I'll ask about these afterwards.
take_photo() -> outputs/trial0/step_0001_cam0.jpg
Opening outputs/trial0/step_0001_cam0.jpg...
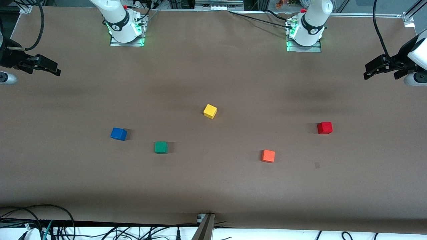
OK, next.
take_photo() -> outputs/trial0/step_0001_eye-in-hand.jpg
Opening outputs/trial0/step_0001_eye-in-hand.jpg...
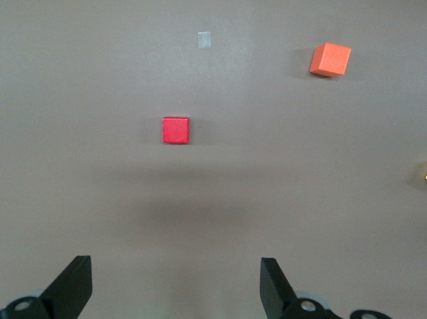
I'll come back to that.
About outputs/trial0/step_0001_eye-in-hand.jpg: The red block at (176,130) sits forty centimetres from the gripper's fingertips.
